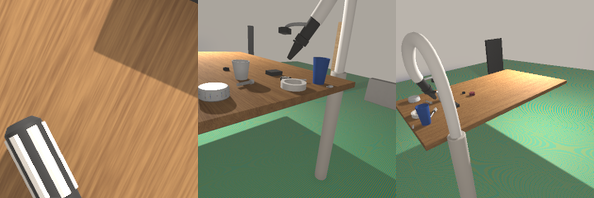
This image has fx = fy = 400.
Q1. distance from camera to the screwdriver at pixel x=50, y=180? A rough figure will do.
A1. Its depth is about 0.18m.

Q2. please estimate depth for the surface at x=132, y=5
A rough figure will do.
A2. The surface at x=132, y=5 sits about 0.19m away.

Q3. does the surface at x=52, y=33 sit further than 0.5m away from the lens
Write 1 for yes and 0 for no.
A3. 0

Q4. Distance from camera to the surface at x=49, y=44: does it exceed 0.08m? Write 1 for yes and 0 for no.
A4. 1

